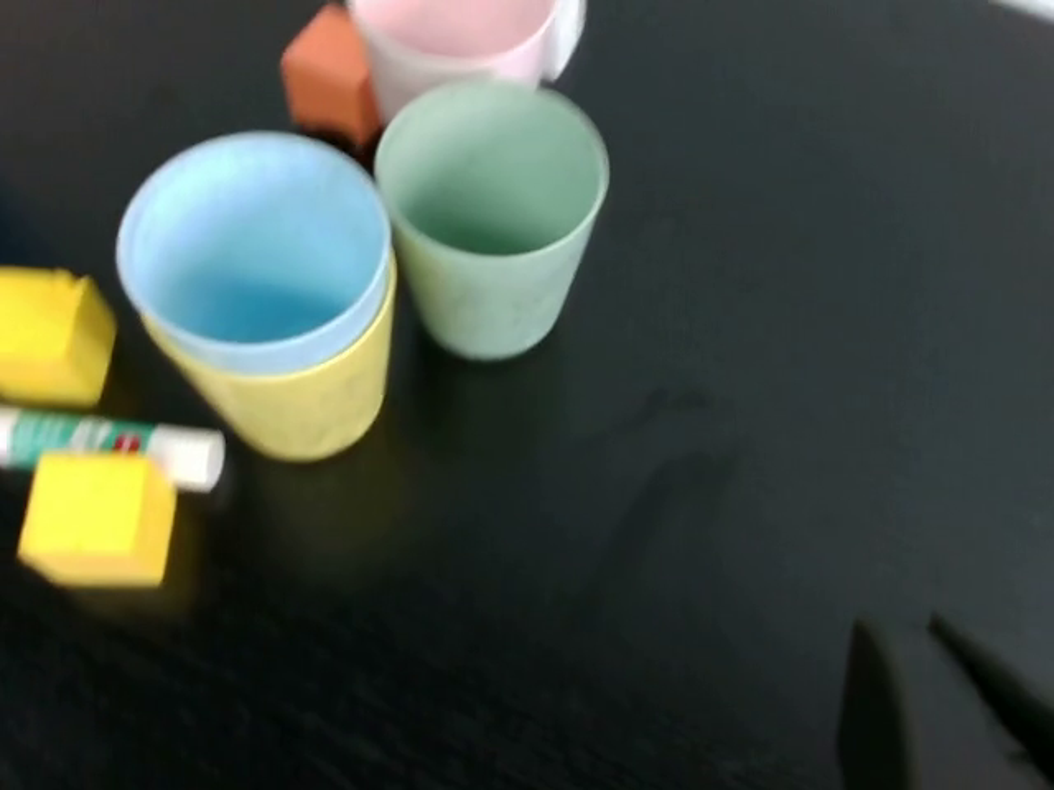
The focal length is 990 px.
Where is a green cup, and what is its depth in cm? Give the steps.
Pixel: (491, 223)
Opposite edges: (464, 83), (544, 337)
Span in the image = √((544 − 464)² + (337 − 83)²) = 266 px
True span ≈ 10.3 cm
Distance = focal length × true span ÷ span in the image = 990 × 10.3 ÷ 266 = 38.3 cm
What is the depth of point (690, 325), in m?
0.419
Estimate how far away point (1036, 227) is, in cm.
45.5
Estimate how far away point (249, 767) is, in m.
0.331
